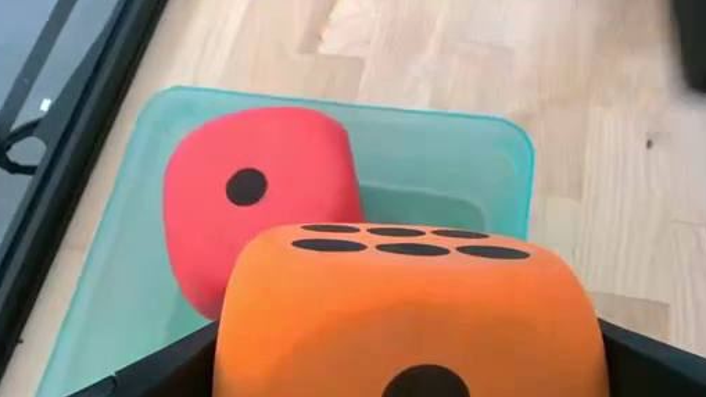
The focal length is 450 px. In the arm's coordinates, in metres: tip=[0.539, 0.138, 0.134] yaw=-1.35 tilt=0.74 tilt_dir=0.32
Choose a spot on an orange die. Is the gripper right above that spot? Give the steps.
Orange die: at (415, 360)
Going straight down, the gripper lands at: (404, 331)
Offset right in the image ~ 0.001 m
Offset up in the image ~ -0.012 m
Image right, in the arm's axes = (cos(yaw), sin(yaw)) = (cos(-1.35), sin(-1.35)) = (0.219, -0.976)
Image up, in the arm's axes = (-sin(yaw), cos(yaw)) = (0.976, 0.219)
Move = offset right * image right + offset up * image up = 0.001 * (0.219, -0.976) + (-0.012) * (0.976, 0.219) = (-0.011, -0.004) m
New position = tip + move = (0.539, 0.138) + (-0.011, -0.004) = (0.528, 0.134) m
Distance to move = sqrt((-0.011)**2 + (-0.004)**2) = 0.012 m
Lined up (within 0.02 m)? 0.012 < 0.02, so yes
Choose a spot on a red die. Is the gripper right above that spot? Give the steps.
Red die: at (255, 193)
Going straight down, the gripper lands at: (404, 331)
Offset right in the image ~ -0.053 m
Offset up in the image ~ 0.060 m
Image right, in the arm's axes = (cos(yaw), sin(yaw)) = (cos(-1.35), sin(-1.35)) = (0.219, -0.976)
Image up, in the arm's axes = (-sin(yaw), cos(yaw)) = (0.976, 0.219)
Move = offset right * image right + offset up * image up = -0.053 * (0.219, -0.976) + 0.060 * (0.976, 0.219) = (0.047, 0.065) m
New position = tip + move = (0.539, 0.138) + (0.047, 0.065) = (0.586, 0.203) m
Distance to move = sqrt(0.047**2 + 0.065**2) = 0.080 m
Lined up (within 0.02 m)? 0.080 >= 0.02, so no
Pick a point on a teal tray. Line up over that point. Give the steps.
Teal tray: at (512, 151)
Going straight down, the gripper lands at: (404, 331)
Offset right in the image ~ 0.066 m
Offset up in the image ~ 0.128 m
Image right, in the arm's axes = (cos(yaw), sin(yaw)) = (cos(-1.35), sin(-1.35)) = (0.219, -0.976)
Image up, in the arm's axes = (-sin(yaw), cos(yaw)) = (0.976, 0.219)
Move = offset right * image right + offset up * image up = 0.066 * (0.219, -0.976) + 0.128 * (0.976, 0.219) = (0.139, -0.036) m
New position = tip + move = (0.539, 0.138) + (0.139, -0.036) = (0.678, 0.102) m
Distance to move = sqrt(0.139**2 + (-0.036)**2) = 0.144 m
Already lined up (within 0.02 m)? 0.144 >= 0.02, so no
